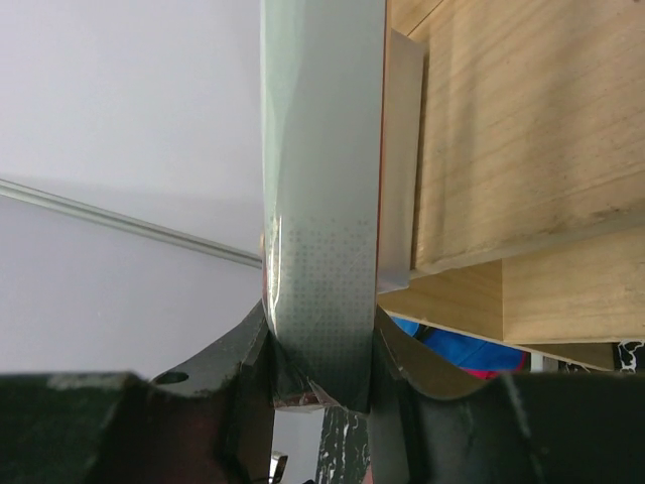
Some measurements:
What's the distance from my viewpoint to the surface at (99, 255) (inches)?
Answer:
35.6
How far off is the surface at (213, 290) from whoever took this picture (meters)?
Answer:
1.015
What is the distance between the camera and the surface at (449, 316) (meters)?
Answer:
0.368
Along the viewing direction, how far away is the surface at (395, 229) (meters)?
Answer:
0.219
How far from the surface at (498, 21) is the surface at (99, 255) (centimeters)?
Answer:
93.9
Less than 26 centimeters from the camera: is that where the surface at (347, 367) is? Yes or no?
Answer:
yes
